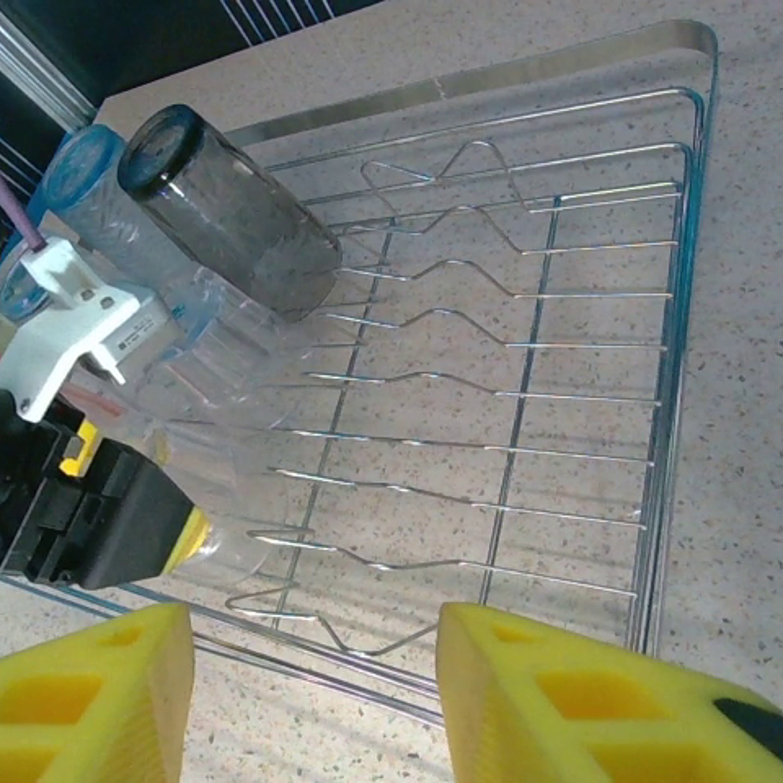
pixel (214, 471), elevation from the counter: 7.9 centimetres
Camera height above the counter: 33.0 centimetres
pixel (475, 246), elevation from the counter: 0.0 centimetres
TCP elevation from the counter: 24.6 centimetres
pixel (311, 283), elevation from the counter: 4.1 centimetres
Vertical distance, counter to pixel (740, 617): 0.0 centimetres
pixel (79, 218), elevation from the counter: 15.1 centimetres
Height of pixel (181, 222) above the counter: 13.6 centimetres
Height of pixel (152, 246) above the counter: 10.7 centimetres
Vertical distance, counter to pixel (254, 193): 11.4 centimetres
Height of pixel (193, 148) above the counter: 16.0 centimetres
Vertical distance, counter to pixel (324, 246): 4.5 centimetres
